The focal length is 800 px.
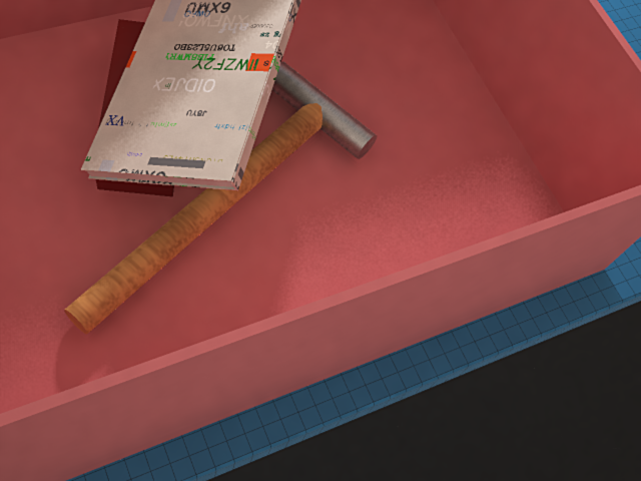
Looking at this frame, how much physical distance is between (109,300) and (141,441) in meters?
0.11

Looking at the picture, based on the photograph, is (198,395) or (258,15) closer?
(198,395)

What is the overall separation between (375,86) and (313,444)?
863 mm

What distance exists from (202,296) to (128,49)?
0.22 metres

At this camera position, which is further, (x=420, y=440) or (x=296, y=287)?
(x=420, y=440)

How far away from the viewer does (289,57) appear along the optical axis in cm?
75.8

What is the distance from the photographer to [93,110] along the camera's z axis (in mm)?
698

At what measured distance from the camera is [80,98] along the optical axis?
0.70m

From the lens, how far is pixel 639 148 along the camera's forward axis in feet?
2.01

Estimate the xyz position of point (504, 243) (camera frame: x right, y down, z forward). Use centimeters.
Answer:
(11.6, 0.2, 50.3)

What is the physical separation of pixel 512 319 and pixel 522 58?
0.23 m

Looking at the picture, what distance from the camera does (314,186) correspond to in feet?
2.29

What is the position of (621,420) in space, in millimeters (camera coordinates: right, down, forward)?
(587, 351, 1560)

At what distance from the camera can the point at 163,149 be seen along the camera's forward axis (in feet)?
1.98

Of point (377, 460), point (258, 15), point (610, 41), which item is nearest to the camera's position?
point (610, 41)

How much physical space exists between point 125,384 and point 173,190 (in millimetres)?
271

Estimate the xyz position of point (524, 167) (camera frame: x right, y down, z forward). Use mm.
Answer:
(189, -67, 741)

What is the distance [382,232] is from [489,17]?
231 millimetres

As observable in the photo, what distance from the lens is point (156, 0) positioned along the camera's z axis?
69.1 cm

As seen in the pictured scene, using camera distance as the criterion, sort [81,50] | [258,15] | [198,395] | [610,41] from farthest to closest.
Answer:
[81,50] > [258,15] > [610,41] > [198,395]

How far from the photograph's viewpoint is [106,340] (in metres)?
0.61

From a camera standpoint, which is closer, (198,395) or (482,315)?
(198,395)

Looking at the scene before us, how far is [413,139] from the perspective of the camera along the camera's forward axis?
73.6cm
